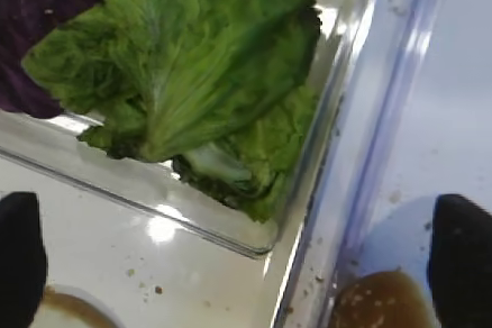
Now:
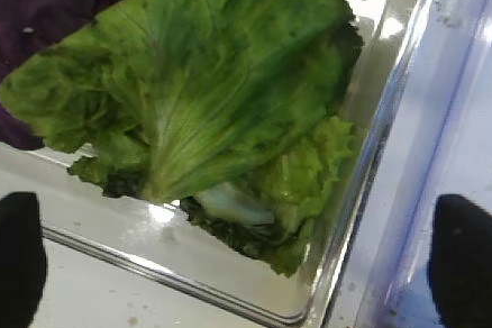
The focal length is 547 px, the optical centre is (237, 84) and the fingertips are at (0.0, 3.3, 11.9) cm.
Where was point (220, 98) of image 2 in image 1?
[205, 68]
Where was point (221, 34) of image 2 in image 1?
[206, 15]
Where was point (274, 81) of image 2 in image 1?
[250, 55]
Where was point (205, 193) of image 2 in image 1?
[193, 152]
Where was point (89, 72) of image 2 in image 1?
[98, 45]
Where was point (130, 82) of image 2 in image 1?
[131, 54]
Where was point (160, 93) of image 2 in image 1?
[155, 64]
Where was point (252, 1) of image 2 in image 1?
out of view
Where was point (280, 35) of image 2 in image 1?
[254, 15]
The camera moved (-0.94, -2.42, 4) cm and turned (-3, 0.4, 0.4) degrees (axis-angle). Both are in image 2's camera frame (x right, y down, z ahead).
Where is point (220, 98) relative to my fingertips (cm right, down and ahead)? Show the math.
Same point in image 1: (205, 68)
Lens distortion: small
Without the rotation = (205, 68) rotated by (3, -0.4, -0.4) degrees = (201, 39)
Parallax in y = 39 - 98 = -59 px
Pixels from centre = 39 - 84 = -45 px
Depth = (focal length * move down - pixels from centre * move ahead) / parallax = (547 * (-2.42) - (-45) * 4) / (-59) = (-1323.74 - (-180)) / (-59) = -1143.74 / (-59) = 19.4 cm
Right of the camera = (x - centre x) * depth / focal length = (220 - 237) * 19.4 / 547 = -0.6 cm
Down from the camera = (y - centre y) * depth / focal length = (98 - 84) * 19.4 / 547 = 0.5 cm
From the fingertips = (right, down, depth) - fingertips = (-0.6, 0.5, 19.4) - (0.0, 3.3, 11.9) = (-0.6, -2.8, 7.5) cm
Would the fingertips close on that exact spot? no
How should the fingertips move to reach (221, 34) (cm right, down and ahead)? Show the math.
Same point in image 1: (206, 15)
Lens distortion: small
Without the rotation = (206, 15) rotated by (3, -0.4, -0.4) degrees = (201, -14)
Parallax in y = -14 - 34 = -48 px
Pixels from centre = -14 - 84 = -98 px
Depth = (focal length * move down - pixels from centre * move ahead) / parallax = (547 * (-2.42) - (-98) * 4) / (-48) = (-1323.74 - (-392)) / (-48) = -931.74 / (-48) = 19.4 cm
Right of the camera = (x - centre x) * depth / focal length = (221 - 237) * 19.4 / 547 = -0.6 cm
Down from the camera = (y - centre y) * depth / focal length = (34 - 84) * 19.4 / 547 = -1.8 cm
From the fingertips = (right, down, depth) - fingertips = (-0.6, -1.8, 19.4) - (0.0, 3.3, 11.9) = (-0.6, -5.1, 7.5) cm
Would the fingertips close on that exact spot? no
